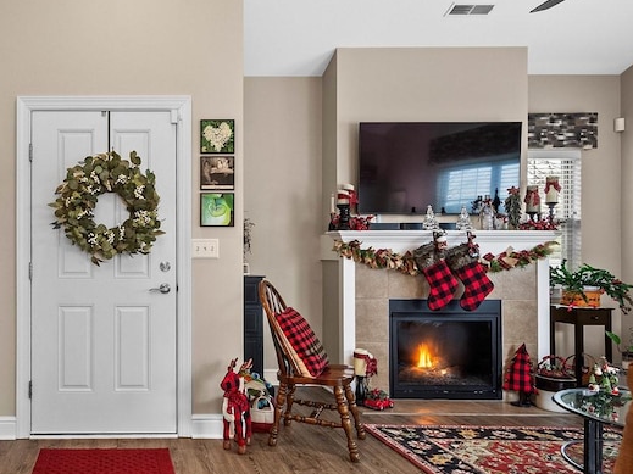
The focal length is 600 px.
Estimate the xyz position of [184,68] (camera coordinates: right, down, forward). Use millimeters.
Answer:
(-791, -1010, 3556)

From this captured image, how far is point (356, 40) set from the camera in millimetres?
4838

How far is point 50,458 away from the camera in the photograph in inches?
122

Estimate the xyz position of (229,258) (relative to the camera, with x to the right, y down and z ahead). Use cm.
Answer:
(-52, 13, 357)

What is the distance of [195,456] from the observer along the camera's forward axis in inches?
126

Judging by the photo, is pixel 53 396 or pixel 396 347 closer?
pixel 53 396

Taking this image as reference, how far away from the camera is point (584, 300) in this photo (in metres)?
4.86

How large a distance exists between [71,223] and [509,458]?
2744 millimetres

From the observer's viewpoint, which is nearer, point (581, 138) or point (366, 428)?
point (366, 428)

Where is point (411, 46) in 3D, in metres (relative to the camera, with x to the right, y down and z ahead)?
(0.78, -1.57, 4.96)

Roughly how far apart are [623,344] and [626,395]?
3.01 m

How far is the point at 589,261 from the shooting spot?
5651 mm

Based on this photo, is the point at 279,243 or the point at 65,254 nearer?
the point at 65,254

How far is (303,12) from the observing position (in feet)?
14.4

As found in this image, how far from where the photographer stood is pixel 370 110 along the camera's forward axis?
16.3ft

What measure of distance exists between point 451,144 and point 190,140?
2305mm

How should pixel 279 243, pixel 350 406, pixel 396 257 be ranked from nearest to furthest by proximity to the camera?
1. pixel 350 406
2. pixel 396 257
3. pixel 279 243

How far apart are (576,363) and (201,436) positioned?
9.94 ft

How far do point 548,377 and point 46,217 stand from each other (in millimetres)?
3572

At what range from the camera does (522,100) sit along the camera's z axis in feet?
16.4

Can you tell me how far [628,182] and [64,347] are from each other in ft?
16.4

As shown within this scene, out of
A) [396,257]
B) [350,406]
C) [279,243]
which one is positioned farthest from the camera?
[279,243]

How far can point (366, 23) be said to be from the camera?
15.0 feet
